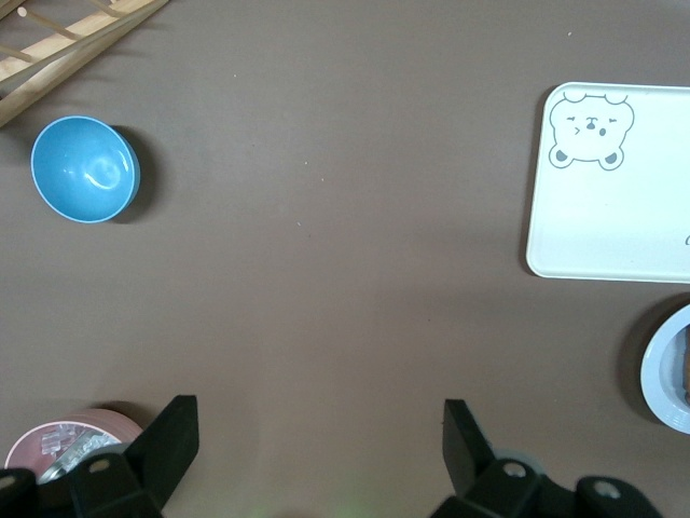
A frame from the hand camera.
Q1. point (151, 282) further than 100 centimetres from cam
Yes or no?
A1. No.

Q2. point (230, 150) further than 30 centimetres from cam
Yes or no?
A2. Yes.

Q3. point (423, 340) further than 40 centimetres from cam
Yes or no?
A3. Yes.

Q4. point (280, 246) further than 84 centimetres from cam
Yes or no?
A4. No.

